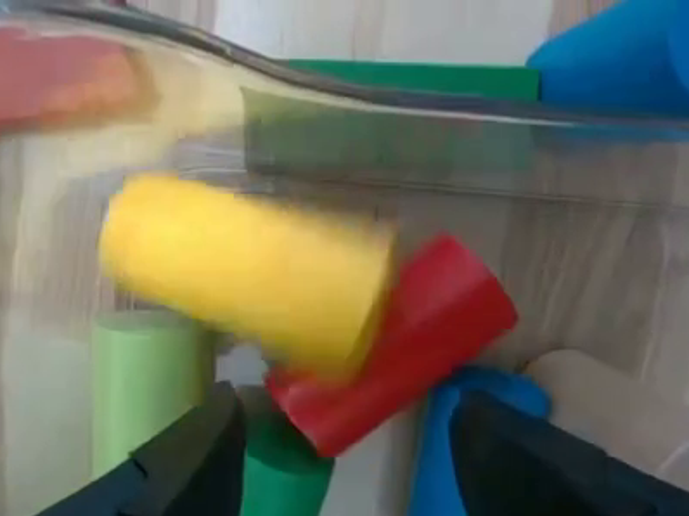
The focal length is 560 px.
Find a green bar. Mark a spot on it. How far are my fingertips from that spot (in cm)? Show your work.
Where the fingertips would meet: pixel (346, 415), depth ≈ 11.0 cm
Green bar: pixel (428, 78), depth ≈ 13.8 cm
Ahead = object depth - fingertip depth = 13.8 - 11.0 = 2.8 cm
Right of the fingertips ≈ 2.3 cm
Down from the fingertips ≈ -7.8 cm
Total distance = √(ahead² + right² + down²) = √(2.8² + 2.3² + (-7.8)²) = 8.6 cm
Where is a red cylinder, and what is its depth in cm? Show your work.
Pixel: (402, 341)
Opposite edges: (296, 426), (489, 269)
Size in the image = √((489 - 296)² + (426 - 269)²) = 249 px
True size ≈ 5.6 cm
Depth = focal length × true size / size in the image = 560 × 5.6 / 249 = 12.6 cm
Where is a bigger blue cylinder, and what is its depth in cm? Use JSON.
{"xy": [679, 52], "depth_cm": 9.5}
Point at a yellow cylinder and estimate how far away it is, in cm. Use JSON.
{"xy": [246, 272], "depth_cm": 11.5}
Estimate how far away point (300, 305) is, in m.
0.12
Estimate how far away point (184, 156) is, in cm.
14.9
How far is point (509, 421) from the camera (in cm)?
8.7
